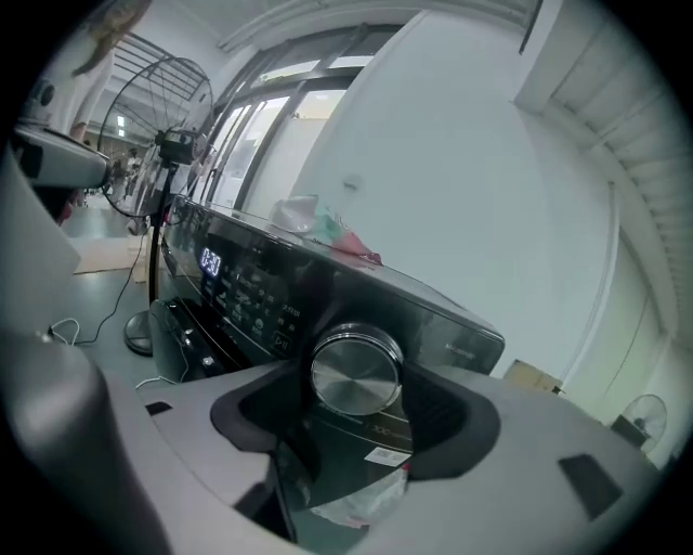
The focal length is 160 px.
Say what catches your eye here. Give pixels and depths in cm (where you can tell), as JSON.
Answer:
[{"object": "washing machine", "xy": [256, 298], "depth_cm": 11.2}, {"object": "standing fan", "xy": [161, 103]}, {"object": "lit blue display", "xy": [210, 262], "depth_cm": 12.5}, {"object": "shiny silver dial", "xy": [356, 372], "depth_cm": 8.4}]

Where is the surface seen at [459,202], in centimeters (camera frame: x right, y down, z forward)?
(61.1, -42.7, 75.9)

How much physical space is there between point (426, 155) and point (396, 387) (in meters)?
1.14

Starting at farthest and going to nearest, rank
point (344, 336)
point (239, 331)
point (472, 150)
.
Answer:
point (472, 150) > point (239, 331) > point (344, 336)

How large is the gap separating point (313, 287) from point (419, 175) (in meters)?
1.02

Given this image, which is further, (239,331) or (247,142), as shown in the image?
(247,142)

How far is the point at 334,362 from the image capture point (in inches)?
3.38

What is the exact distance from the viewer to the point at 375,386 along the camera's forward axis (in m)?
0.08

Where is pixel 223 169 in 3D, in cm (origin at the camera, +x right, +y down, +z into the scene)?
(-181.9, -159.9, 178.5)

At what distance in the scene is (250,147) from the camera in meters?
1.61

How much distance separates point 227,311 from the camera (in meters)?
0.12

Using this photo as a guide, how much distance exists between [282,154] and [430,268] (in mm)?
1884

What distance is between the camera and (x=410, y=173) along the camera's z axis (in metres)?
0.82

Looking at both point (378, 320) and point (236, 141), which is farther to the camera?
point (236, 141)

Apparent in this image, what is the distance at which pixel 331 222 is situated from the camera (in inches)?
10.81

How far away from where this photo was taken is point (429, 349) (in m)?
0.09

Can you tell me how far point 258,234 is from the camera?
114mm
